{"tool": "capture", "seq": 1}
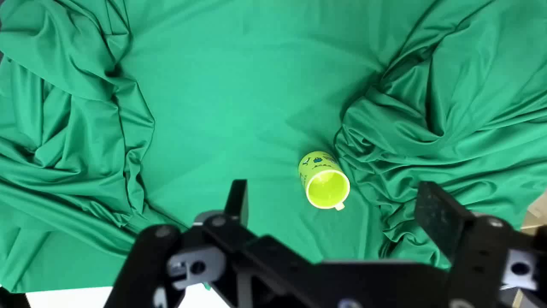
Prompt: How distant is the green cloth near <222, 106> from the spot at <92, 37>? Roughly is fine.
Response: 24 centimetres

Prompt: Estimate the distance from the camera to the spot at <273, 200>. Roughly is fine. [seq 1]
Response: 71 centimetres

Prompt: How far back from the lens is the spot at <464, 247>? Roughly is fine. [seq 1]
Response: 9 centimetres

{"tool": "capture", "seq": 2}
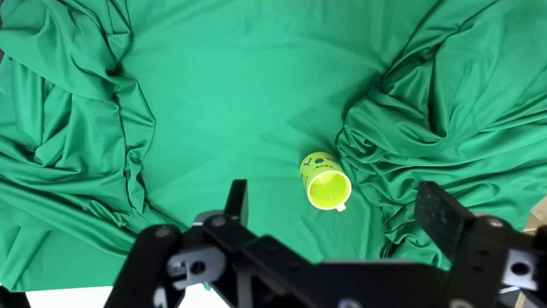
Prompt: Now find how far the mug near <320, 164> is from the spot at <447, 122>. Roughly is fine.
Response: 24 centimetres

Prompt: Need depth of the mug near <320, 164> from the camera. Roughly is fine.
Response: 61 centimetres

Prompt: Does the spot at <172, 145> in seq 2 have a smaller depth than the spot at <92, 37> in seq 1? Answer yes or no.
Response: no

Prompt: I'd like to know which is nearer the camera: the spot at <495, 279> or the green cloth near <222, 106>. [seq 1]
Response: the spot at <495, 279>

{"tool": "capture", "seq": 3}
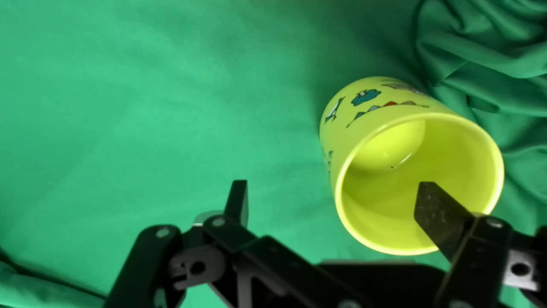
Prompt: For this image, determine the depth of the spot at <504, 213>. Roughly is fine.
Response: 28 centimetres

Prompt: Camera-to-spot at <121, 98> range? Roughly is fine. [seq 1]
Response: 58 centimetres

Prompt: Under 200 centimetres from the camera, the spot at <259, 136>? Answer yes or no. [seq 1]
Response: yes

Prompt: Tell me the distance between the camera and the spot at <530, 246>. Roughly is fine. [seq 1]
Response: 11 centimetres

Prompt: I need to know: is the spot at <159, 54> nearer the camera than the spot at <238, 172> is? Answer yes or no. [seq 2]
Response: yes

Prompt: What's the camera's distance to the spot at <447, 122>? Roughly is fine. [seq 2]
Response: 56 centimetres

